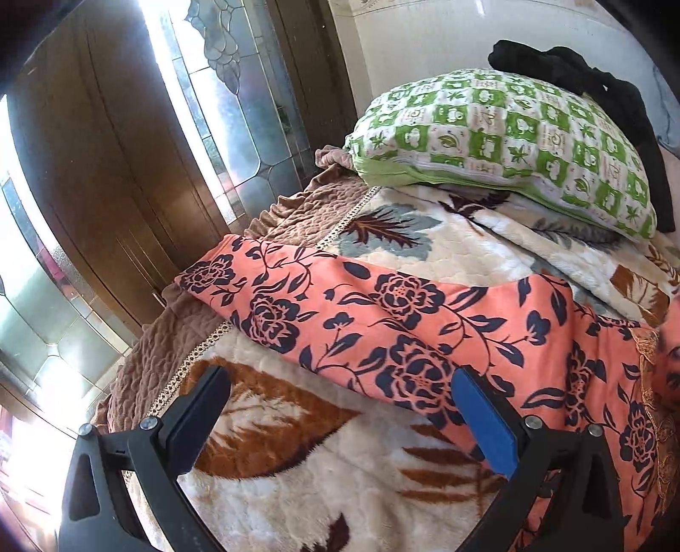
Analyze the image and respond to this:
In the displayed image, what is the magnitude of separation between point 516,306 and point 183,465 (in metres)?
0.232

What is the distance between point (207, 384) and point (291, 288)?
181 mm

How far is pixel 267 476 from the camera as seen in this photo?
0.486 ft

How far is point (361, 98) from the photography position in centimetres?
76.8

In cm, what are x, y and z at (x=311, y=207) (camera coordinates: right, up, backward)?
(-4.5, 13.7, -40.4)

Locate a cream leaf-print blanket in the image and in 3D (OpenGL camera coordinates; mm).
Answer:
(306, 476), at (-22, -127, -146)

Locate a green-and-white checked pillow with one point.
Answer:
(510, 140)

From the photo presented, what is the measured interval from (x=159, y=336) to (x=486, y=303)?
34.8cm

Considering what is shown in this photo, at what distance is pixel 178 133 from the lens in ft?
1.505

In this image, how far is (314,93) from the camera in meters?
0.664

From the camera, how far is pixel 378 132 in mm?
304

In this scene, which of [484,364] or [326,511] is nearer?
[326,511]

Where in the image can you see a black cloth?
(595, 81)

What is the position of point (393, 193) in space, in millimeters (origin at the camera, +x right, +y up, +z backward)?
(85, 155, -383)

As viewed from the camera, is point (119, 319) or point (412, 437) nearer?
point (412, 437)

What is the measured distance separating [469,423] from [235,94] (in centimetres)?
80.2

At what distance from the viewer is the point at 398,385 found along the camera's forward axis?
0.491 ft

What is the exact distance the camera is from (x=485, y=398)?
7.9cm

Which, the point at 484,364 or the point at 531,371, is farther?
the point at 484,364

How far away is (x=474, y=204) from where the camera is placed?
0.293 meters
